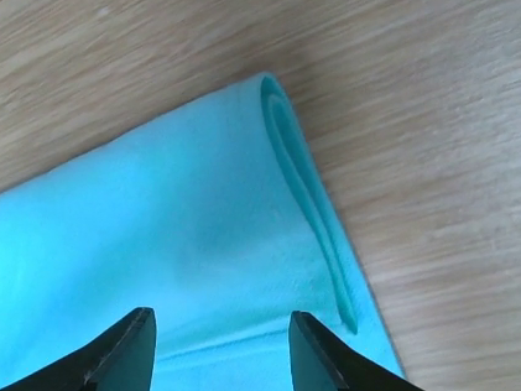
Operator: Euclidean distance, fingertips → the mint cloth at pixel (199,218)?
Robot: 0.042 metres
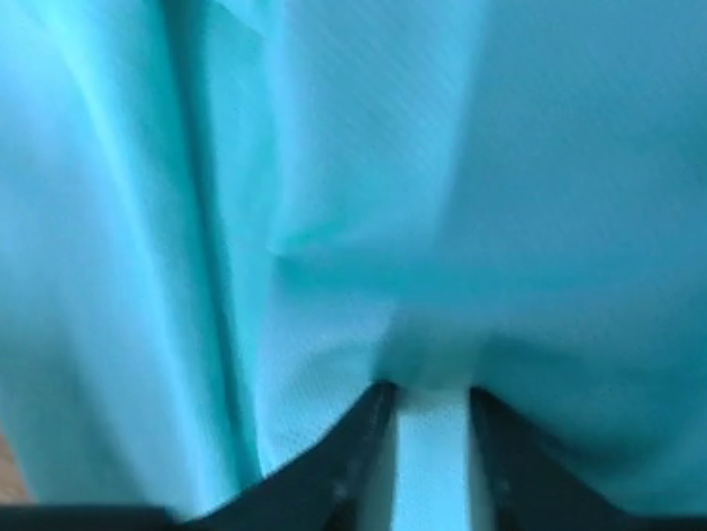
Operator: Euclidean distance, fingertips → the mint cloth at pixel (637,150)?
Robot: 0.065 metres
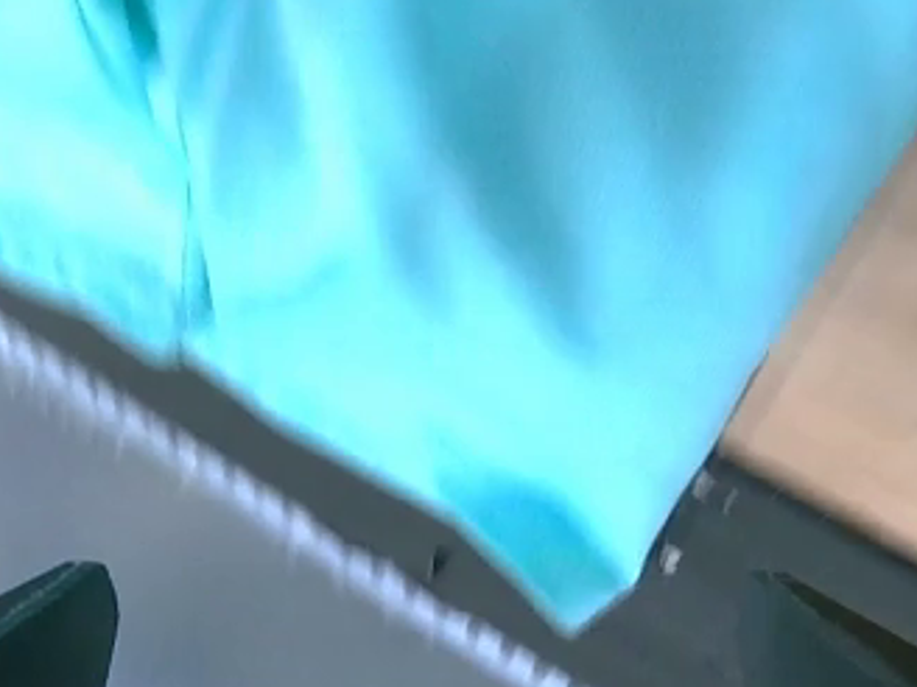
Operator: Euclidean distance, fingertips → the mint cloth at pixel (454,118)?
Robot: 0.071 metres
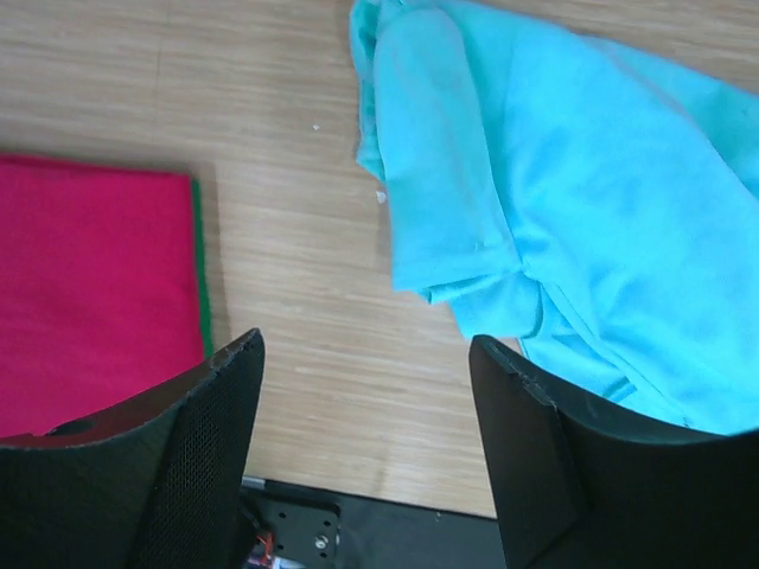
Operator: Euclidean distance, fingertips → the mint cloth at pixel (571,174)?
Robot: 0.189 metres
